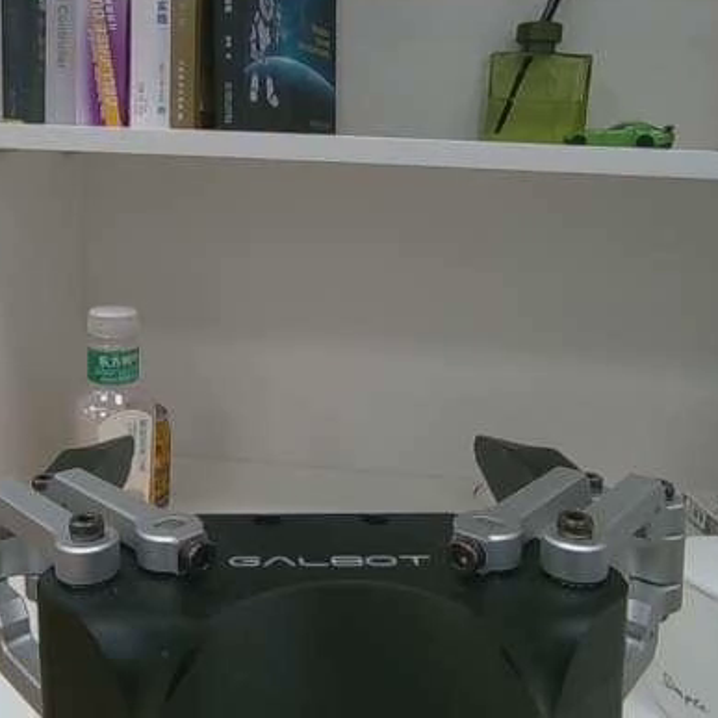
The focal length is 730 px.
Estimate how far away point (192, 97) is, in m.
0.546
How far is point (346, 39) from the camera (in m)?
0.713
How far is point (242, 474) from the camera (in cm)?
76.5
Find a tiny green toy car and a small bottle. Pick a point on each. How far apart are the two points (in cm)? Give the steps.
Tiny green toy car: pixel (642, 134), depth ≈ 51.5 cm
Small bottle: pixel (538, 86), depth ≈ 66.7 cm
Gap across the image ≈ 7.7 cm
Depth gap = 66.7 - 51.5 = 15.2 cm
Total distance = √(gap across the image² + depth gap²) = √(7.7² + 15.2²) = 17.0 cm
